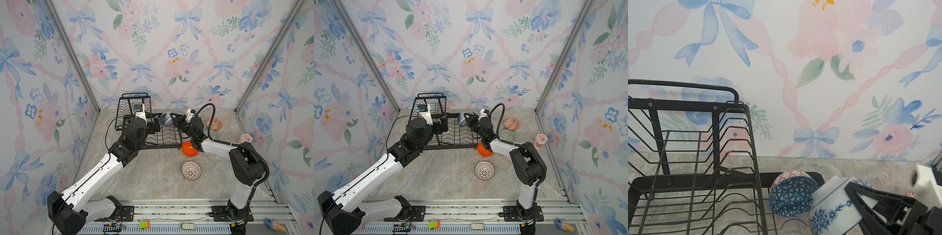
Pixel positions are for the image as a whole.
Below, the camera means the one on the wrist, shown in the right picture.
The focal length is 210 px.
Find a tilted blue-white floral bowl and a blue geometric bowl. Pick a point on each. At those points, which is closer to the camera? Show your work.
Tilted blue-white floral bowl: at (831, 214), depth: about 26.4 cm
Blue geometric bowl: at (790, 198), depth: about 46.4 cm
Compare the depths: 26.4 < 46.4
Closer: tilted blue-white floral bowl
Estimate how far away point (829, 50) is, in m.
0.492
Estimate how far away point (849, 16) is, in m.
0.456
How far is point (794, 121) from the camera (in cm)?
59.9
